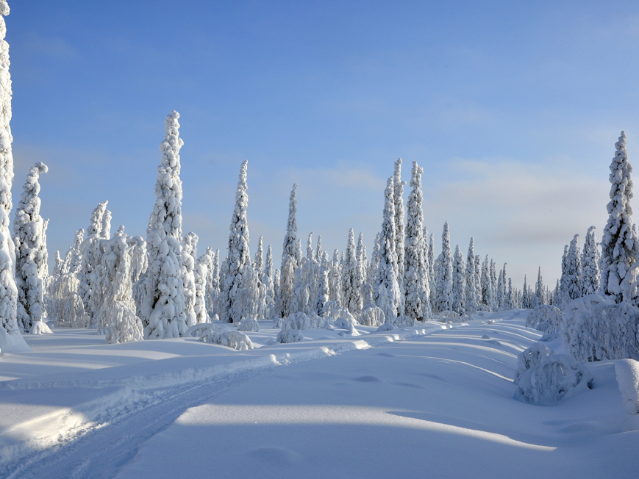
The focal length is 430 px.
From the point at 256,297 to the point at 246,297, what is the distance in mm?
1141

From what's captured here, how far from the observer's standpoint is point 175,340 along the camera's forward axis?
531 inches

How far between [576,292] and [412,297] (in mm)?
27363

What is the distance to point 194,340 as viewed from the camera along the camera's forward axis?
14.2 meters

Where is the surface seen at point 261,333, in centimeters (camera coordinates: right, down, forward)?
(-272, 438, 2003)

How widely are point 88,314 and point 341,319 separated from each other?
46.3ft

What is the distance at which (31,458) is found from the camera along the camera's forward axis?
4034mm

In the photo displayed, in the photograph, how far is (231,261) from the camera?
1208 inches

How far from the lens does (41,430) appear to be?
15.0 feet

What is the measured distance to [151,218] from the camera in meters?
16.8

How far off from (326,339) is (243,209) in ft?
52.7

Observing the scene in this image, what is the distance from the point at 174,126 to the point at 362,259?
46734mm

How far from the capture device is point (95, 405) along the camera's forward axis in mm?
5614

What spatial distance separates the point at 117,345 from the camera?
12.2 metres

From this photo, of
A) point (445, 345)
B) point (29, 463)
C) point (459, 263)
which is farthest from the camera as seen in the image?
point (459, 263)

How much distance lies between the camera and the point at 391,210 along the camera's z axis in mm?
34881

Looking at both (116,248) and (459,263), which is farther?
(459,263)

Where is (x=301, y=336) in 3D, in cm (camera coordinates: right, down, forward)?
(-69, 377, 1659)

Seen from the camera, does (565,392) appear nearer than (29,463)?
No

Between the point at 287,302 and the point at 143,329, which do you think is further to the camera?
the point at 287,302

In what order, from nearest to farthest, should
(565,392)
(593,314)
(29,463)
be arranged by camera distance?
(29,463), (565,392), (593,314)

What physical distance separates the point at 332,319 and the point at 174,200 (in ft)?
36.6

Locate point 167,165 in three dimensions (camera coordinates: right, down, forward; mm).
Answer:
(-6115, -2968, 17164)
